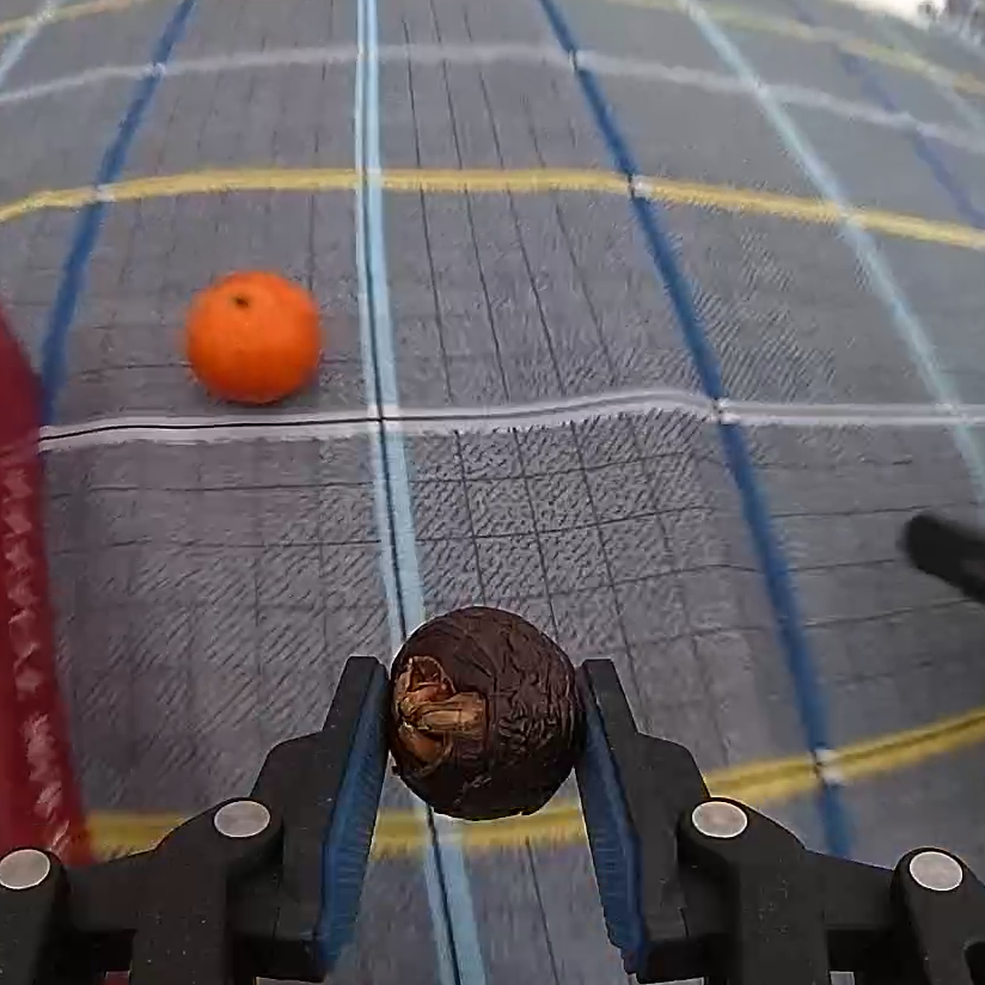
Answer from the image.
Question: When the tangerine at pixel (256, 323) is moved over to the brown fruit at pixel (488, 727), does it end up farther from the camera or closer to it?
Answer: Closer.

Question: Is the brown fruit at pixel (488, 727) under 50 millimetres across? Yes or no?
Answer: Yes.

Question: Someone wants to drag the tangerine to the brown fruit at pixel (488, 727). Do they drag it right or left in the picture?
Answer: Right.

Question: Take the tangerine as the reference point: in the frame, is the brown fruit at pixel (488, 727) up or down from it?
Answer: Down.

